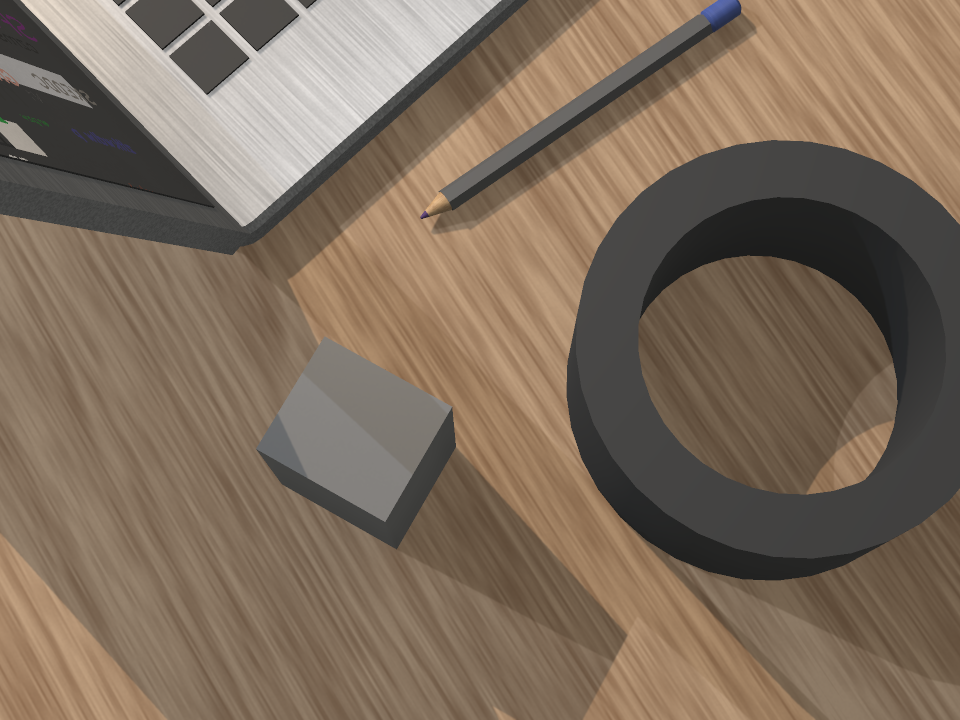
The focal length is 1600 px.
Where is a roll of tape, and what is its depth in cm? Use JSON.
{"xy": [828, 235], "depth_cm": 42.3}
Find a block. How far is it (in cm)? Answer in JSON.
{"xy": [360, 442], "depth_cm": 38.6}
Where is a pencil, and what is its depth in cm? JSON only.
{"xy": [583, 106], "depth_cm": 45.4}
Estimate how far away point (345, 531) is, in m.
0.43
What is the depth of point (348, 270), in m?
0.45
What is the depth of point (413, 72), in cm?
45.0
